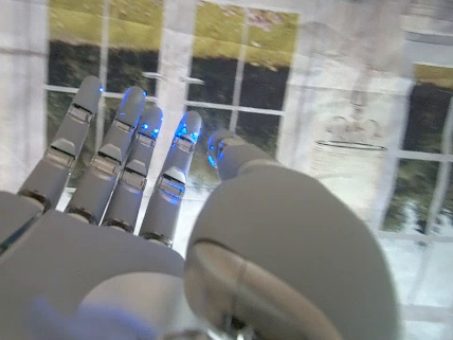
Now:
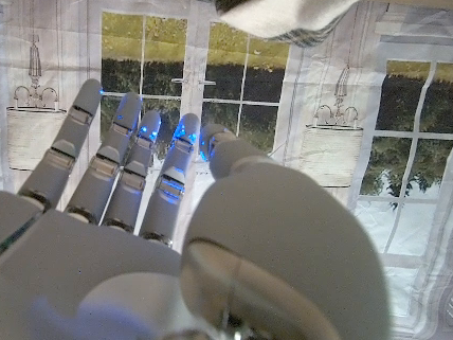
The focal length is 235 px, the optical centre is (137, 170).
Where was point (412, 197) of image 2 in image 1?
[441, 235]
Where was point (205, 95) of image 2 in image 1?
[189, 97]
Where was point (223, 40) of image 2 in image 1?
[213, 26]
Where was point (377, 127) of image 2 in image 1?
[401, 147]
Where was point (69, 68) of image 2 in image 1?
[0, 50]
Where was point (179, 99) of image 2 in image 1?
[154, 100]
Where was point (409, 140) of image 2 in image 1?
[438, 164]
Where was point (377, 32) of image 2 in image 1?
[402, 27]
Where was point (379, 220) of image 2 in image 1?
[403, 263]
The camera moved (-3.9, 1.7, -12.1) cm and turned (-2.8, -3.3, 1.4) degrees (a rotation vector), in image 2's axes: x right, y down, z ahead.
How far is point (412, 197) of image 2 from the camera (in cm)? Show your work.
Same point in image 1: (441, 235)
Lens distortion: small, but non-square pixels can throw off triangulation
Depth by eye ≈ 48.6 cm
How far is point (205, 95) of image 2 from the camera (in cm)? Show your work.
Same point in image 1: (189, 97)
Lens distortion: small, but non-square pixels can throw off triangulation
Depth by eye ≈ 44.6 cm
